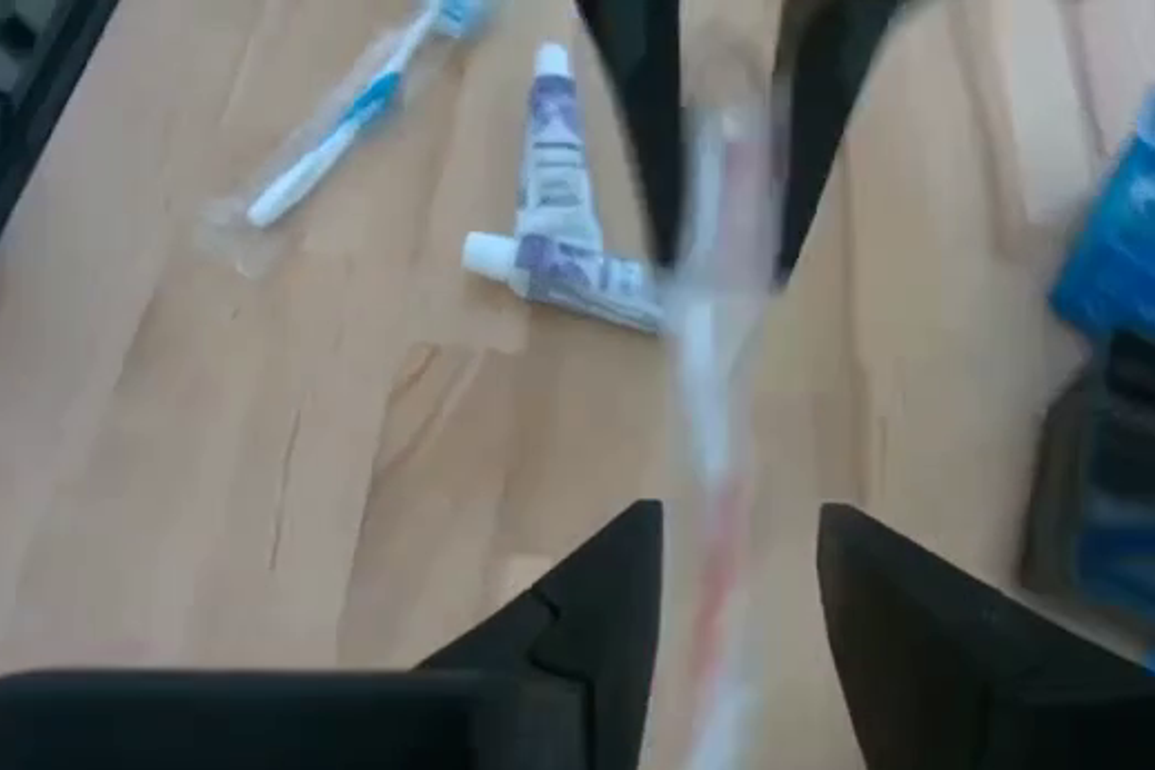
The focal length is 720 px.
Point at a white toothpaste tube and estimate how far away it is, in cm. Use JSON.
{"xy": [599, 285], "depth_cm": 28.0}
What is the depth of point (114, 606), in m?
0.23
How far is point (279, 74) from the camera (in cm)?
31.1
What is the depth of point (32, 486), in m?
0.23
